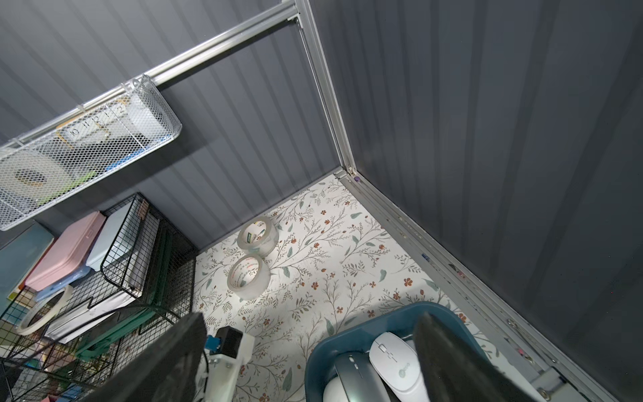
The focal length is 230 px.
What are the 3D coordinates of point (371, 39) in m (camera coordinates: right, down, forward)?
(0.102, -0.255, 0.389)

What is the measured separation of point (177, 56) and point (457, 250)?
0.731 meters

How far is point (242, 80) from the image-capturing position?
59.1cm

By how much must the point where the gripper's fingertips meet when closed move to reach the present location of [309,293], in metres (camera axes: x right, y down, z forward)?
(-0.007, 0.154, 0.421)

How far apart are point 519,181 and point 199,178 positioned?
70.3 centimetres

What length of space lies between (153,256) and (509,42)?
29.28 inches

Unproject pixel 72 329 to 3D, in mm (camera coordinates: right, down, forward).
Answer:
(-476, 246, 447)

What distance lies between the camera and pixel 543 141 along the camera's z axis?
0.224 meters

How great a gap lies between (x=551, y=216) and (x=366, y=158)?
454 millimetres

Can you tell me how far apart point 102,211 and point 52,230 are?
0.397 ft

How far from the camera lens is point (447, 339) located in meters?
0.078

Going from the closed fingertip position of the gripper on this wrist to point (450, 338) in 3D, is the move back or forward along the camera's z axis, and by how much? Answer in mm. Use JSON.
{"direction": "back", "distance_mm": 18}

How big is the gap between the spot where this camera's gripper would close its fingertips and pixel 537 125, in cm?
28.0

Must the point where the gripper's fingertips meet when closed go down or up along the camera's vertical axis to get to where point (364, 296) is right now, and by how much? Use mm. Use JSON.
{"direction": "down", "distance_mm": 142}

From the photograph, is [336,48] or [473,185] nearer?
[473,185]

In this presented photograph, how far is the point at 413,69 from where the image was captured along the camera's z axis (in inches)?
13.15

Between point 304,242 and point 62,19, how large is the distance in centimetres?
66.0

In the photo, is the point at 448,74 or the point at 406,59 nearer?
the point at 448,74

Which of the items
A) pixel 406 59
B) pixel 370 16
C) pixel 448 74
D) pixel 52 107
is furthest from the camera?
pixel 52 107

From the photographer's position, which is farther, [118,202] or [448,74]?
[118,202]

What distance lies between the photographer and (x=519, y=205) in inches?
11.10

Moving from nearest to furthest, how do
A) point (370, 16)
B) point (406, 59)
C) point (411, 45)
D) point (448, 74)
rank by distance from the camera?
point (448, 74) → point (411, 45) → point (406, 59) → point (370, 16)

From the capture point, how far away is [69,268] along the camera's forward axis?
1.508 ft

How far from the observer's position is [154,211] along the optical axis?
2.151ft

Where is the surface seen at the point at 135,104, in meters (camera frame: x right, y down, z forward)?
(-0.351, -0.171, 0.446)

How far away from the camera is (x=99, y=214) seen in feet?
1.981

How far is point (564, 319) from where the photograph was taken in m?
0.305
